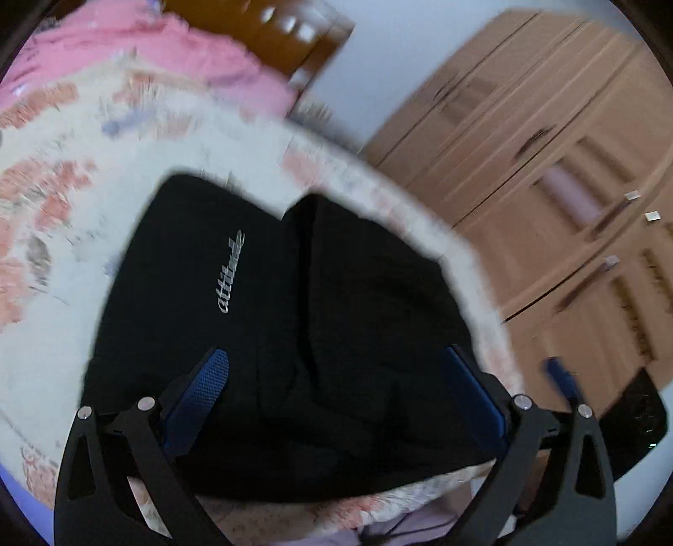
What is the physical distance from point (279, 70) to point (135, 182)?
4.974 feet

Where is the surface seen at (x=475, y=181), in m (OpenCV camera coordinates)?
(0.522, -0.356, 0.823)

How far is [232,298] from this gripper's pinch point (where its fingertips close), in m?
0.074

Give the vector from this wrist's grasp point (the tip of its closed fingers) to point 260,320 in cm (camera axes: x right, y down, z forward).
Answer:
(-4.9, -0.6, 3.5)

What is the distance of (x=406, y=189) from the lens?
1.169m

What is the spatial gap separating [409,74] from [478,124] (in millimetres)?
875

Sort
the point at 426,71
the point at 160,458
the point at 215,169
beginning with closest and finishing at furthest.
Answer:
the point at 160,458, the point at 215,169, the point at 426,71

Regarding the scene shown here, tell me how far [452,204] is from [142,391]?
3.357ft

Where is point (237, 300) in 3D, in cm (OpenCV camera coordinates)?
(-6.3, 1.6, 16.0)

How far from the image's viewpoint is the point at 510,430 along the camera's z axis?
2.15 inches

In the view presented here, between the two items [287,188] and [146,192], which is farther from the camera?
[287,188]

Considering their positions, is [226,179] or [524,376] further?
[524,376]

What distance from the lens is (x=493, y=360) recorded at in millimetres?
443

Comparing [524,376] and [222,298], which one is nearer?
[222,298]

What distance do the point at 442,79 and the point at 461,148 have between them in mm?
767

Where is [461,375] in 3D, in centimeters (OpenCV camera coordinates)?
(5.1, 4.0, 9.2)

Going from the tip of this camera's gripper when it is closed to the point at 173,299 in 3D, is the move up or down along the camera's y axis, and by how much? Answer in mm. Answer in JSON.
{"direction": "up", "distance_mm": 22}

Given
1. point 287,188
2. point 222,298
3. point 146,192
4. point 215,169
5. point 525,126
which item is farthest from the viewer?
point 525,126

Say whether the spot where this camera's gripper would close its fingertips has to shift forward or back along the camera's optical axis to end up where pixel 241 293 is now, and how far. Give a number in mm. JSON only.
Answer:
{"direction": "forward", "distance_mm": 34}

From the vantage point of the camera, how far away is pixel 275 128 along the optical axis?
0.413 meters

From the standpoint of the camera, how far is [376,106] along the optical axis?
154.0 cm

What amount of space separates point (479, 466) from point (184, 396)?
14.53 inches

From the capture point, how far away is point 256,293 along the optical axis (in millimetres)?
174

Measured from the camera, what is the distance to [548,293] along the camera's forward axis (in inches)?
19.67

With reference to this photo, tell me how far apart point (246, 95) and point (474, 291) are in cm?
103.6

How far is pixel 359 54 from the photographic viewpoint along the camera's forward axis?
48.62 inches

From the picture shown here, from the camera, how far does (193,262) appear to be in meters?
0.148
